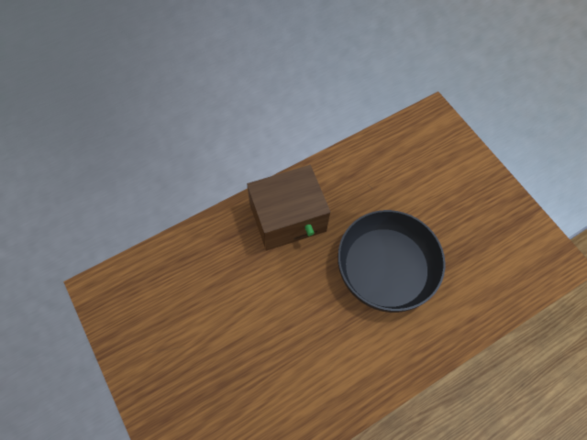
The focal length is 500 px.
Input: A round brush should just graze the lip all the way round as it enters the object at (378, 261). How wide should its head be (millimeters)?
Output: 93 mm.
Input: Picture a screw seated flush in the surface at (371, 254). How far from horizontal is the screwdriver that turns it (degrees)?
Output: 90°.
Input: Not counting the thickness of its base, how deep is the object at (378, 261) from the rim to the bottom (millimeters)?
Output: 24 mm.
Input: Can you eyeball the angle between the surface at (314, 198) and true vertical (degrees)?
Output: 90°.
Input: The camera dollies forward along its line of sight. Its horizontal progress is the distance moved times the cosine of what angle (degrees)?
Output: 65°.
